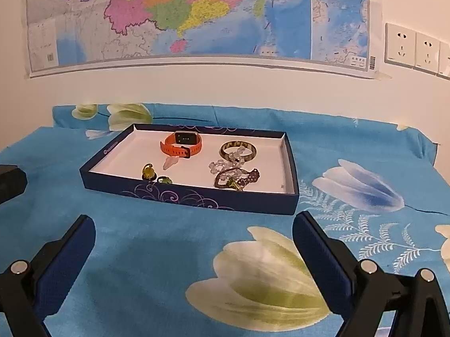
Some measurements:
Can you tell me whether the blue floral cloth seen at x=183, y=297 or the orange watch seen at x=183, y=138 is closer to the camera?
The nearer one is the blue floral cloth.
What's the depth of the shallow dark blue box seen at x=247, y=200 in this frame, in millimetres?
The camera is 275 mm from the shallow dark blue box seen at x=247, y=200.
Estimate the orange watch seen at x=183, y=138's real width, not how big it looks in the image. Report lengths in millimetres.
Around 71 mm across.
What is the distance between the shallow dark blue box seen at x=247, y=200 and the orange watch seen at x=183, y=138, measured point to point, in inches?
I get 8 in.
